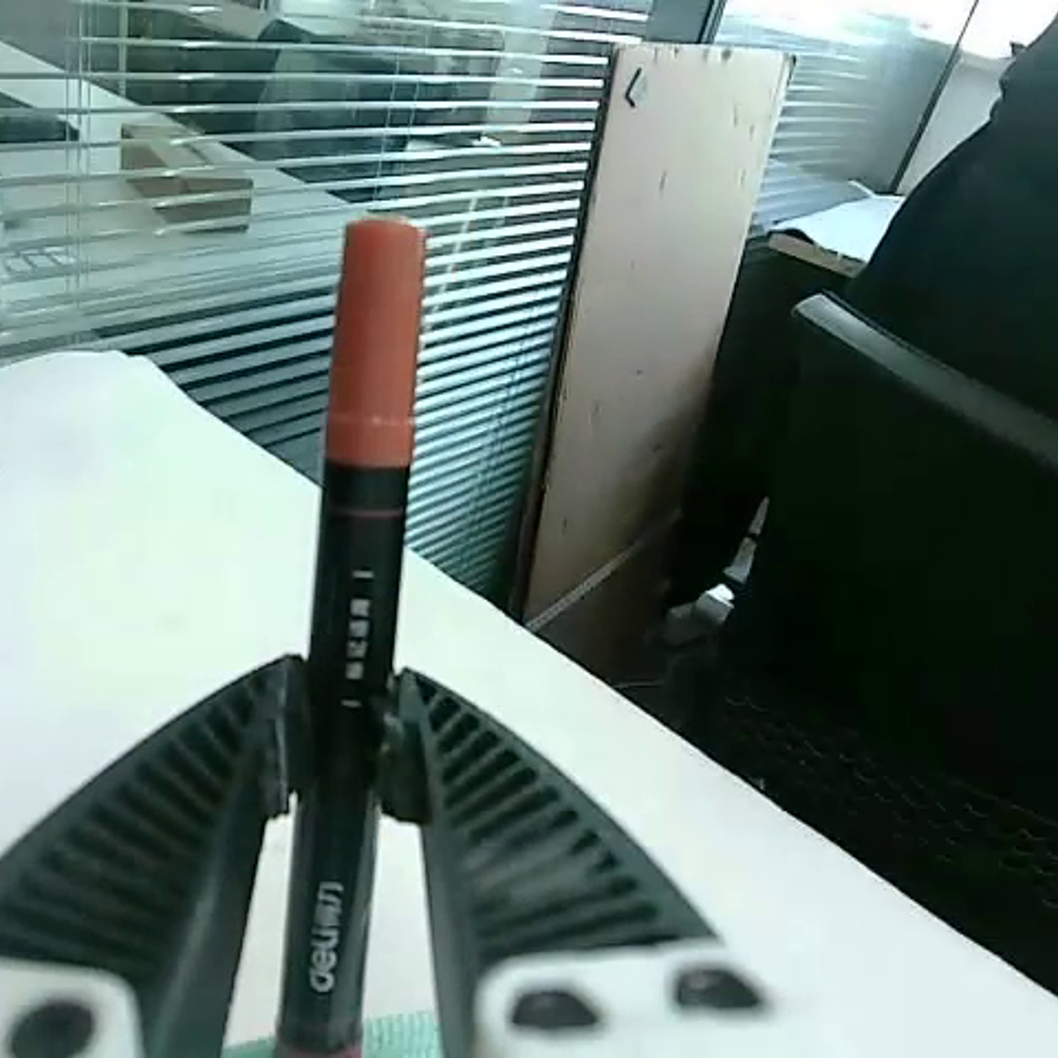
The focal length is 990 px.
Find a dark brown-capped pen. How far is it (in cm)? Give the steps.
Location: (380, 285)
Endpoints: (368, 466), (383, 218)
Size in pixels = √((383 − 368)² + (466 − 218)²) = 248 px
Actual size ≈ 3.2 cm
Depth = focal length × actual size ÷ size in pixels = 990 × 3.2 ÷ 248 = 12.8 cm
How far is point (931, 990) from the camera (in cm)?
41.2
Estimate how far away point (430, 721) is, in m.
0.123
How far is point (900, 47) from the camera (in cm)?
149.0
